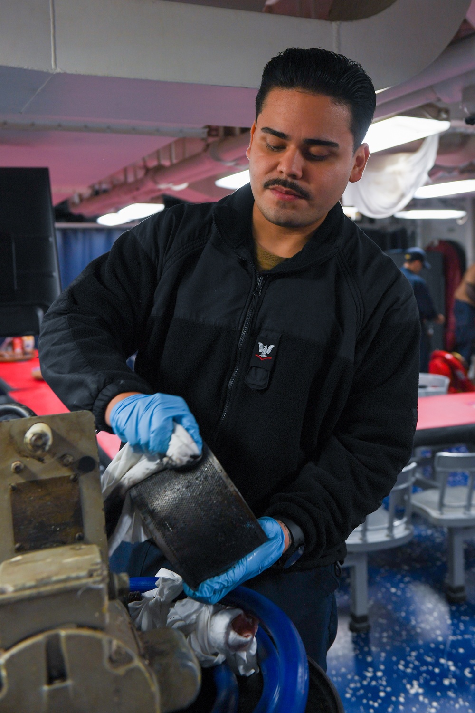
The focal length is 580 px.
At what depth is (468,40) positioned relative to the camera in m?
2.54

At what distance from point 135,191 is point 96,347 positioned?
19.1 feet

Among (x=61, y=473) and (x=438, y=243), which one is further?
(x=438, y=243)

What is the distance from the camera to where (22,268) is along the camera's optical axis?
243 centimetres

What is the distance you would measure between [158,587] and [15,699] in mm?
385

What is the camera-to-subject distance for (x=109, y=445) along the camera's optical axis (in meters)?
3.03

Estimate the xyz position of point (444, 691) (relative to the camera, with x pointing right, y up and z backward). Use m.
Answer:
(0.90, -1.46, -2.53)

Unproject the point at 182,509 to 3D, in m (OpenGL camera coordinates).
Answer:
(-0.08, -0.22, -0.85)

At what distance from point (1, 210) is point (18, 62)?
79cm

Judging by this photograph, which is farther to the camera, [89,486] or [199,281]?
[199,281]

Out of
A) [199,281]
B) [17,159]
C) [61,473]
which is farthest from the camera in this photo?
[17,159]

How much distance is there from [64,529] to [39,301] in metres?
1.85

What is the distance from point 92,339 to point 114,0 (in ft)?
4.23

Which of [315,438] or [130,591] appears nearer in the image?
[130,591]

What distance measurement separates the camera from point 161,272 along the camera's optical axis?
4.08ft

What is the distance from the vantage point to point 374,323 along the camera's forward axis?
1.20 m

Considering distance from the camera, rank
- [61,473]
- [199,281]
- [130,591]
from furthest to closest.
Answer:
[199,281], [130,591], [61,473]

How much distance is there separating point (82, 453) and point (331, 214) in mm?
787

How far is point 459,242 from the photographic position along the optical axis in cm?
1063

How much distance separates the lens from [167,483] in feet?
2.87

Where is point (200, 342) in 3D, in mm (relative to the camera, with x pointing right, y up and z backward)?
(-76, 28, -1184)

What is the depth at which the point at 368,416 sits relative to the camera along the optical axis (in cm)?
121

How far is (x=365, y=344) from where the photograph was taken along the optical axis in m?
1.21
